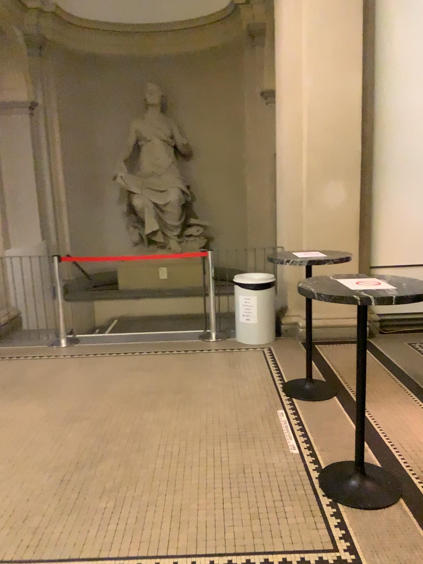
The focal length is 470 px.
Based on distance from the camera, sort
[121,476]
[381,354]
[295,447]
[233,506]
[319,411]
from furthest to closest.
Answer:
[381,354] > [319,411] > [295,447] > [121,476] > [233,506]

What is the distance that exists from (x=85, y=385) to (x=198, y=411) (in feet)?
3.76

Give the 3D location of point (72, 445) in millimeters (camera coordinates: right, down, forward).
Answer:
(-904, 1109, 3078)

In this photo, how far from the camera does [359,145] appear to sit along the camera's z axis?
4906mm

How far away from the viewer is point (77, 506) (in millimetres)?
2457

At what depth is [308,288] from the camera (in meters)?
2.26

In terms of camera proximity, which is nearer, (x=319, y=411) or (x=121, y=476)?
(x=121, y=476)

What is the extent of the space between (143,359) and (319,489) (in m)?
2.59

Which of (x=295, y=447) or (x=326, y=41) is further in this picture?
(x=326, y=41)

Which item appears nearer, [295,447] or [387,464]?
[387,464]

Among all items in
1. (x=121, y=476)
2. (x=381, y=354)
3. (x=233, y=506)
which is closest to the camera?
(x=233, y=506)

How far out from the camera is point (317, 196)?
16.3 ft

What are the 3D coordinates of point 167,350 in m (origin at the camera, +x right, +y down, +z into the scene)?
(-0.46, 0.79, 4.96)

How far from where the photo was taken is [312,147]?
4.87 m

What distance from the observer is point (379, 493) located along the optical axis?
2.44m

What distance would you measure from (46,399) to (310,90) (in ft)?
12.6

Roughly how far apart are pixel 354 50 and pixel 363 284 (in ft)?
11.2

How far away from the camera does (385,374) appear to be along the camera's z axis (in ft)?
13.3

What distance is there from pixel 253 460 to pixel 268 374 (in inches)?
55.0

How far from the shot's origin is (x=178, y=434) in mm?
3178

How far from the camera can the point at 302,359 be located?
4.50 m

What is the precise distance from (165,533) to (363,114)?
4.34 metres

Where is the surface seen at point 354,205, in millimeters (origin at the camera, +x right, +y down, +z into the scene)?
(1527, -751, 4977)
